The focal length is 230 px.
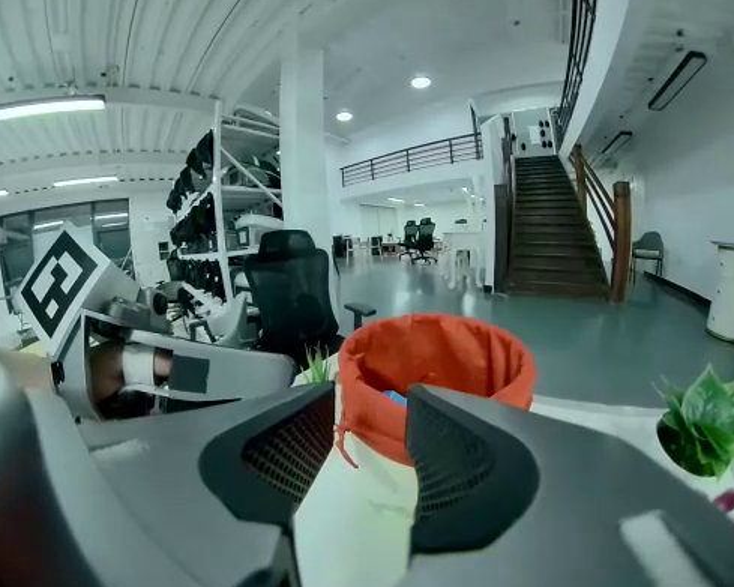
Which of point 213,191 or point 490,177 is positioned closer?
point 213,191

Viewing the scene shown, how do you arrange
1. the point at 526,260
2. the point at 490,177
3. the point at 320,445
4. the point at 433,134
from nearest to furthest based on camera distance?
1. the point at 320,445
2. the point at 490,177
3. the point at 526,260
4. the point at 433,134

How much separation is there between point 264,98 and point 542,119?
5.808m

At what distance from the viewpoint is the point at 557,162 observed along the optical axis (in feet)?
10.963

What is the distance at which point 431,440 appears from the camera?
9.0 centimetres

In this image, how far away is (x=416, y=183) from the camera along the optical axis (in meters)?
5.268

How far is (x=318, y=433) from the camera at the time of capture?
9.9 cm

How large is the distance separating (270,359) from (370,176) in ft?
21.741

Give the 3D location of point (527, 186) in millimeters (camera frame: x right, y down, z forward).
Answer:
(2910, -1886, 3291)

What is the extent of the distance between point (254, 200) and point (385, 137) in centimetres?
534.0

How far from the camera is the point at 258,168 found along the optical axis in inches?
51.99

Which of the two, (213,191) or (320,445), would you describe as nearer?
(320,445)

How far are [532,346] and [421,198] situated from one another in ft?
16.159

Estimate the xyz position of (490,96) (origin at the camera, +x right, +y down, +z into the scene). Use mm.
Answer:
(2937, -4654, 3834)

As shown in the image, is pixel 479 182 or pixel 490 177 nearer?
pixel 490 177

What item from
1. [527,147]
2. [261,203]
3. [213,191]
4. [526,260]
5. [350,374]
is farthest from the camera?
[527,147]

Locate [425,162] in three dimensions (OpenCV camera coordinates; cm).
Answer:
(149.7, -334.2, 514.9)

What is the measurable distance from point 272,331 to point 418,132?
19.895 ft

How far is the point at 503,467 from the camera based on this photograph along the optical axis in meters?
0.051

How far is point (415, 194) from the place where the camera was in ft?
17.863

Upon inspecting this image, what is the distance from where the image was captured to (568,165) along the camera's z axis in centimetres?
301.7

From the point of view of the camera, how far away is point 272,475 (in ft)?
0.226

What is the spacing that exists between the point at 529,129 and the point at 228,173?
20.340 ft
